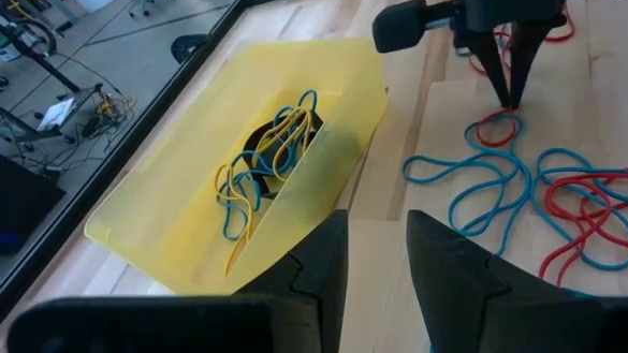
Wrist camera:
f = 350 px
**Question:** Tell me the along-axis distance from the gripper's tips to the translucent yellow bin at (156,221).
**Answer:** 21.0 cm

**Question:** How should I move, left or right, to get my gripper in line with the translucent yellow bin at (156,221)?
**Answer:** left

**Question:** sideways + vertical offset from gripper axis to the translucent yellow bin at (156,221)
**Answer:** left: 20.3 cm, down: 11.8 cm

